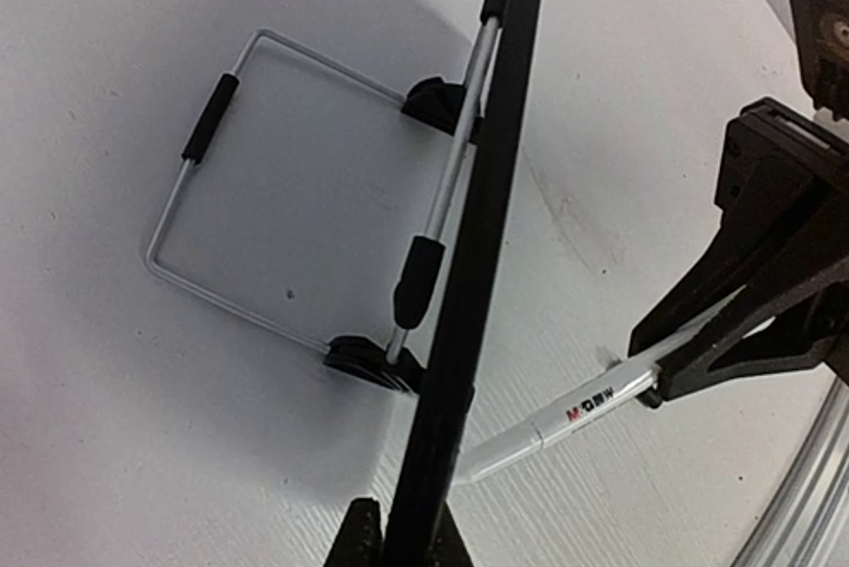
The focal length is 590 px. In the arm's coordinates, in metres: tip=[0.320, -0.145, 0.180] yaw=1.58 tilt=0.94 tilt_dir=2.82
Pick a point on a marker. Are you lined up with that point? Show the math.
Marker: at (631, 376)
Going straight down, the gripper lands at: (249, 480)
Offset right in the image ≈ 0.075 m
Offset up in the image ≈ 0.030 m
Image right, in the arm's axes = (cos(yaw), sin(yaw)) = (cos(1.58), sin(1.58)) = (-0.009, 1.000)
Image up, in the arm's axes = (-sin(yaw), cos(yaw)) = (-1.000, -0.009)
Move = offset right × image right + offset up × image up = 0.075 × (-0.009, 1.000) + 0.030 × (-1.000, -0.009) = (-0.031, 0.075) m
Target = tip + move = (0.320, -0.145) + (-0.031, 0.075) = (0.289, -0.070) m
Distance to move = √((-0.031)² + 0.075²) = 0.081 m
Lined up (within 0.02 m)? 0.081 ≥ 0.02, so no
